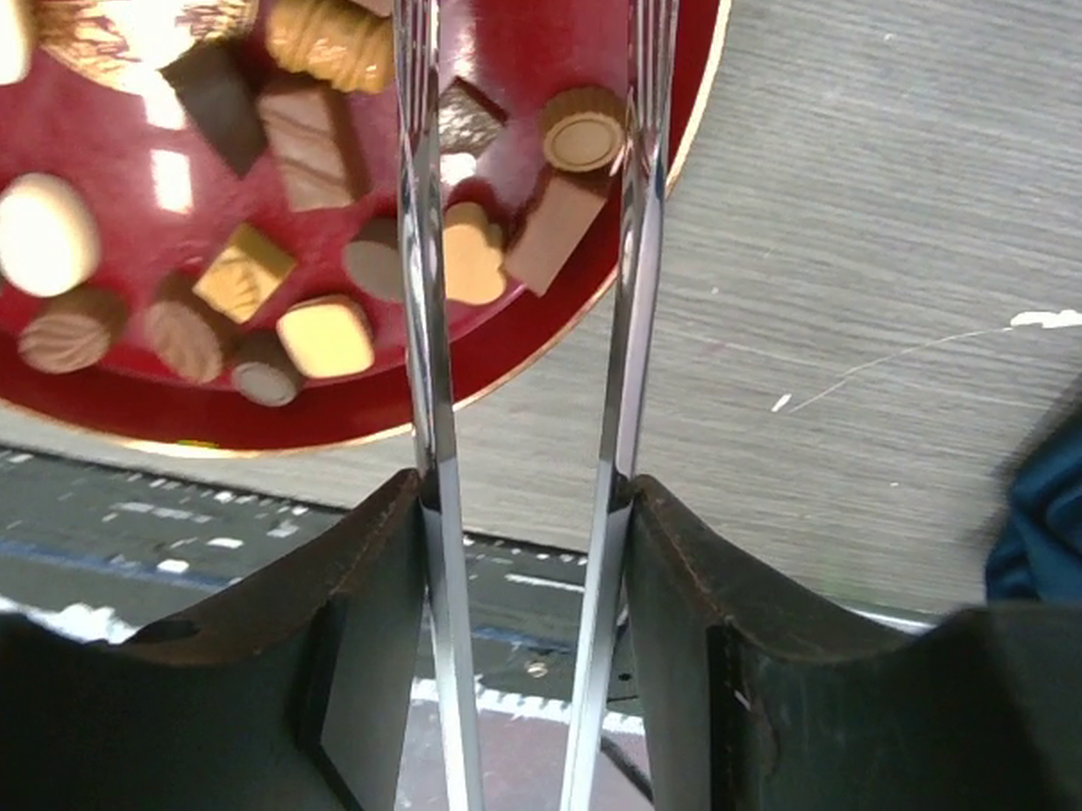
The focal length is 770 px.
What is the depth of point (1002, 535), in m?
0.304
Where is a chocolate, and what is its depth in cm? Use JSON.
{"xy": [204, 75], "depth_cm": 19.1}
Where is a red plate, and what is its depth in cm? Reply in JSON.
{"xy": [533, 9], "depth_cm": 19.7}
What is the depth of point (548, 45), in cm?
20.2
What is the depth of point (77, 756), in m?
0.040
